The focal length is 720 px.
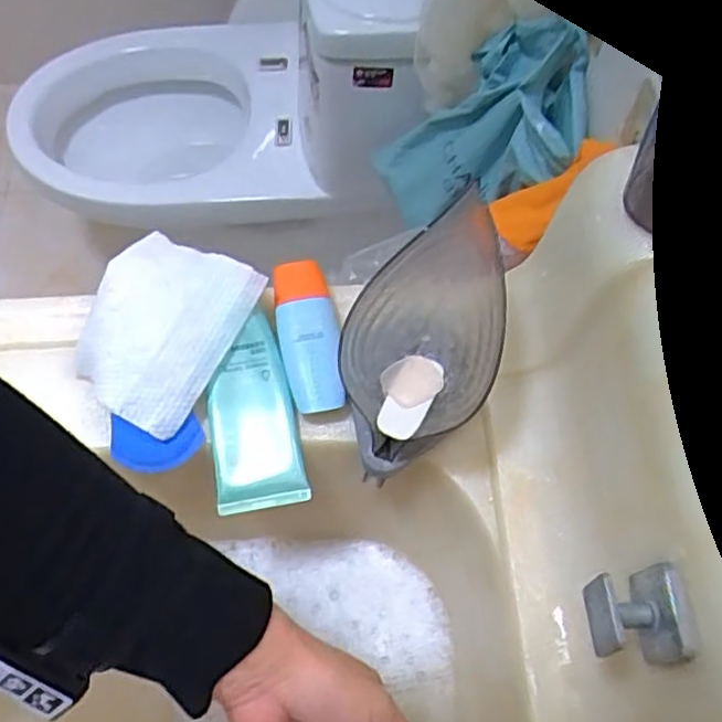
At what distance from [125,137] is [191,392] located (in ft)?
3.388

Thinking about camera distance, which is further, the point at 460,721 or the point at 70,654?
the point at 460,721

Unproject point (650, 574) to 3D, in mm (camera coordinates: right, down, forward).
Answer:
(140, 104, 351)

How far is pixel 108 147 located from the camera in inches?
53.54

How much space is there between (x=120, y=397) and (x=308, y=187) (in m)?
0.698

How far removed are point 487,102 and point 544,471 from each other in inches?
16.62

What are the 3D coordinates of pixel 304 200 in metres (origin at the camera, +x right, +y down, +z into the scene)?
(-0.087, -0.245, 1.097)

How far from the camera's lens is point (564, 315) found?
1.475 ft

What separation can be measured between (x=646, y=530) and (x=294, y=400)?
22.9 cm

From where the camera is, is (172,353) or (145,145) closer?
(172,353)

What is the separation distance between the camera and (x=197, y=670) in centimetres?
33.5

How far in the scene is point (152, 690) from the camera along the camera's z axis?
50.8 centimetres

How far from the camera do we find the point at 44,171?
1139mm

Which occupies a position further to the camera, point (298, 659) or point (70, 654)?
point (298, 659)

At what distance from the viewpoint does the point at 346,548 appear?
57.5 centimetres

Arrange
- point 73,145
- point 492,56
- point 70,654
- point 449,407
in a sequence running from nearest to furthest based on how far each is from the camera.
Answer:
point 70,654
point 449,407
point 492,56
point 73,145

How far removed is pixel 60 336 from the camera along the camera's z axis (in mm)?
516

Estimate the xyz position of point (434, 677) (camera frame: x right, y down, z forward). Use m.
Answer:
(0.055, 0.236, 0.537)

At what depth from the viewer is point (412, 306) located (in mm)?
452

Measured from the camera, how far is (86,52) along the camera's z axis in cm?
121.6

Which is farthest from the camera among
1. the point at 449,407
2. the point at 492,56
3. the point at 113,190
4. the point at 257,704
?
the point at 113,190

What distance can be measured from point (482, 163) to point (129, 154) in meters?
0.855

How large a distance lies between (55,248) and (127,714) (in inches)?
53.20
